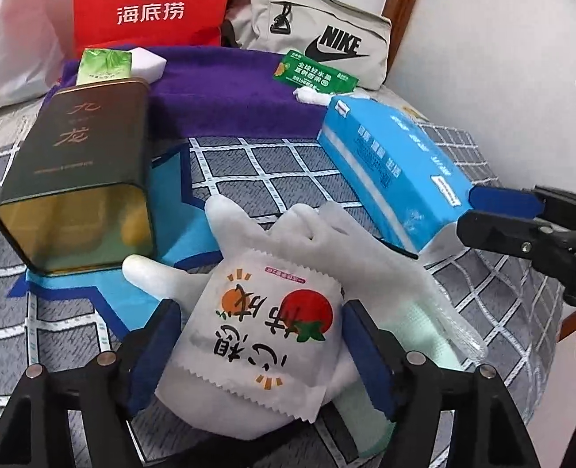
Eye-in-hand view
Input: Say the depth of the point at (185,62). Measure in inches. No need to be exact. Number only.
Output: 12
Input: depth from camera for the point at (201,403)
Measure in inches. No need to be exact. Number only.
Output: 3
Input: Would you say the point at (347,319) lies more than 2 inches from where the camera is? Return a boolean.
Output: True
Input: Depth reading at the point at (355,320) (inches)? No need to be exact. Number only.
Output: 4
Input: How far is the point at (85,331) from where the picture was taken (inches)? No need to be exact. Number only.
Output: 4
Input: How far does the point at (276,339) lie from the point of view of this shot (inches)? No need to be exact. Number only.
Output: 4
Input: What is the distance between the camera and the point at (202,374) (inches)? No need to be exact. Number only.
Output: 4
